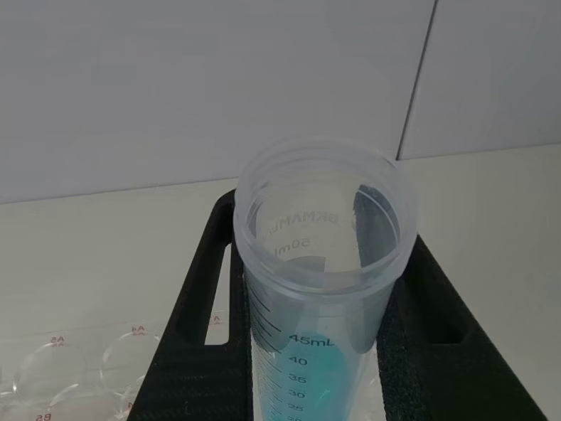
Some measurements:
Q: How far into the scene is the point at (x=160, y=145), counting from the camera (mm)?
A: around 367 mm
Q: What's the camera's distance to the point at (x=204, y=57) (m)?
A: around 0.321 m
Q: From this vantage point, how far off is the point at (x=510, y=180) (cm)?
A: around 41.4 cm
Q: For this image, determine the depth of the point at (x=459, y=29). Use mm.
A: around 342 mm
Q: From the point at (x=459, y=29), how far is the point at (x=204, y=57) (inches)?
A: around 7.4 in
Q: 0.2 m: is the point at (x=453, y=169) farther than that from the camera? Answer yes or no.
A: yes
